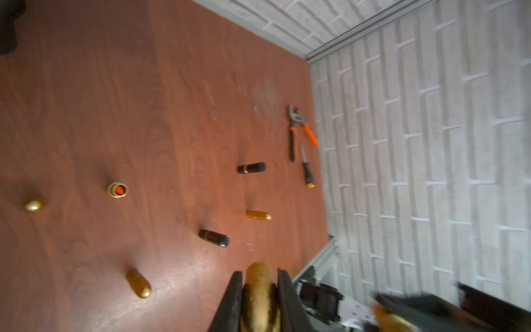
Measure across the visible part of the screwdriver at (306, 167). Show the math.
Actual size ≈ 15.2 cm
Opposite edges: (302, 144), (310, 187)
Size in pixels = √((310 − 302)² + (187 − 144)²) = 44 px
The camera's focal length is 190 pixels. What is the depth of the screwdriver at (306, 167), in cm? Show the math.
Depth = focal length × actual size ÷ size in pixels = 190 × 15.2 ÷ 44 = 65.6 cm
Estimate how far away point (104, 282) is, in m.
0.274
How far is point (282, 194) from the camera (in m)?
0.585
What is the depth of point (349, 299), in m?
0.513
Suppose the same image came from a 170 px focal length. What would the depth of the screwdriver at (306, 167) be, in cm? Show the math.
Depth = focal length × actual size ÷ size in pixels = 170 × 15.2 ÷ 44 = 58.7 cm
